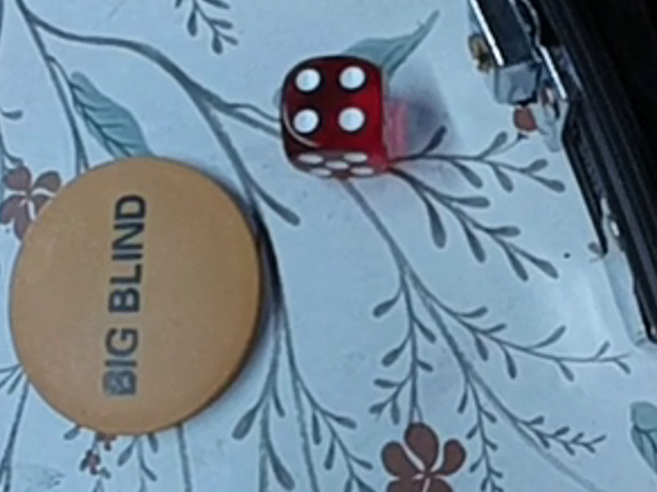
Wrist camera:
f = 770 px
distance camera to the latch at <509, 43> (centimetres): 9.8
the point at <626, 90> depth (from camera) (centimetres): 9.1
the point at <311, 410> depth from viewpoint (centimetres): 12.2
